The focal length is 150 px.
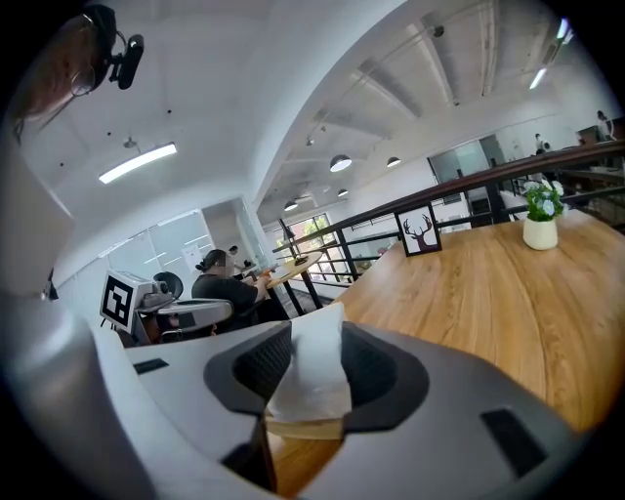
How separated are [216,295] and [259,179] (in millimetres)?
2333

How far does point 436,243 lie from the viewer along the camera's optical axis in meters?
0.494

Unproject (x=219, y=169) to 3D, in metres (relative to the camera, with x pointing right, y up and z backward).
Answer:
(-2.082, 1.776, -2.657)

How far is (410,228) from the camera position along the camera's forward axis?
54.1 cm

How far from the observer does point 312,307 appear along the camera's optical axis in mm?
2167

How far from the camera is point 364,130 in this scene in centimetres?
383.0

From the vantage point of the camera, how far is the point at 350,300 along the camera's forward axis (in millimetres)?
474

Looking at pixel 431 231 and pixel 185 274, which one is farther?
pixel 185 274

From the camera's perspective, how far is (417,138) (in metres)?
3.717

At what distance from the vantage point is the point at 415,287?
0.374 m

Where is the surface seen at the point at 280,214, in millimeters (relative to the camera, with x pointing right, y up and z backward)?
(-1279, 1372, -5393)

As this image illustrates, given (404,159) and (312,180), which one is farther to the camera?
(312,180)

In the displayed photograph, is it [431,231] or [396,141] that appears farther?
[396,141]

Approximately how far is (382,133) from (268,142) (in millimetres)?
4690

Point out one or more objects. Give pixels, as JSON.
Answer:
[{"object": "white wad", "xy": [311, 376]}]

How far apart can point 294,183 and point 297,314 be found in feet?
16.290

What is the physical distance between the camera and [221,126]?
1.950m

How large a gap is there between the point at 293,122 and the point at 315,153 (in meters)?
3.515
